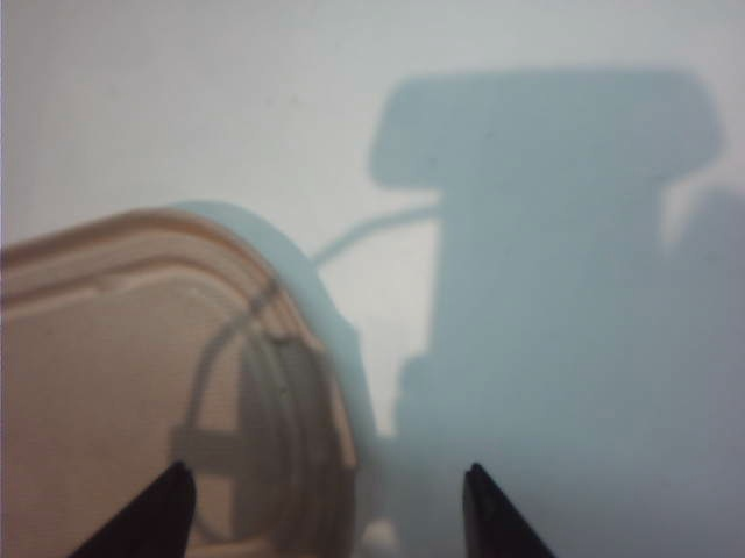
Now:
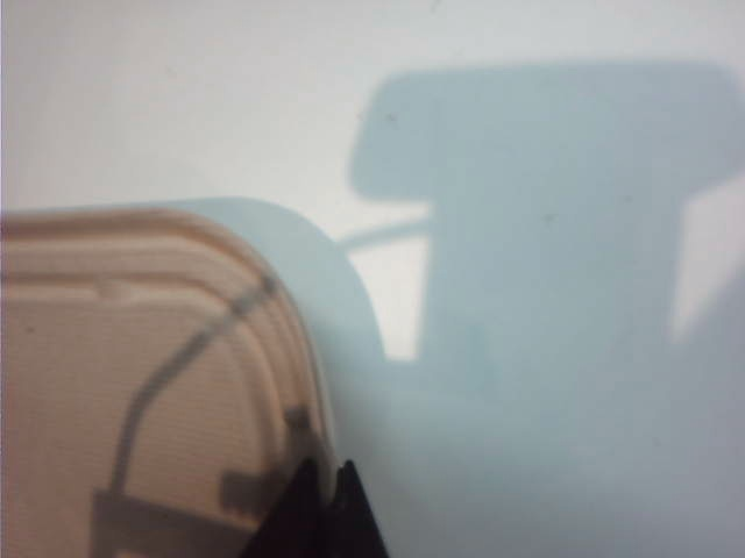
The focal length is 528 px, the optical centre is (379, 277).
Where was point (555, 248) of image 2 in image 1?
[465, 193]
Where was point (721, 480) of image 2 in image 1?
[630, 367]
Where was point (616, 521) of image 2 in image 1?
[550, 416]
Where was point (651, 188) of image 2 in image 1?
[533, 131]
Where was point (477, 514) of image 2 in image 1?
[437, 429]
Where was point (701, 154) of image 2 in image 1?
[568, 96]
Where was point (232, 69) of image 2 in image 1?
[184, 85]
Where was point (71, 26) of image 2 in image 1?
[48, 69]
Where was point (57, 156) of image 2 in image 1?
[49, 180]
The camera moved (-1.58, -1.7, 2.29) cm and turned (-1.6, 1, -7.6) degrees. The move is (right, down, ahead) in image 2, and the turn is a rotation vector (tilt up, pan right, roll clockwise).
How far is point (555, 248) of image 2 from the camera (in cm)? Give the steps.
Same point in image 1: (465, 193)
Lens distortion: small
With the camera's turn undone = (465, 193) rotated by (1.6, -1, 7.6) degrees = (467, 190)
Shift in x = 467 - 555 = -88 px
Pixels from centre = 467 - 379 = 88 px
Depth = (focal length · move right - pixels from centre · move ahead) / shift = (528 · (-1.58) - 88 · 2.29) / (-88) = (-834.24 - 201.52) / (-88) = -1035.76 / (-88) = 11.8 cm
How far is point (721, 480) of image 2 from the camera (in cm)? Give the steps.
Same point in image 1: (630, 367)
Lens distortion: small
With the camera's turn undone = (630, 367) rotated by (1.6, -1, 7.6) degrees = (605, 383)
Shift in x = 605 - 721 = -116 px
Pixels from centre = 605 - 379 = 226 px
Depth = (focal length · move right - pixels from centre · move ahead) / shift = (528 · (-1.58) - 226 · 2.29) / (-116) = (-834.24 - 517.54) / (-116) = -1351.78 / (-116) = 11.7 cm
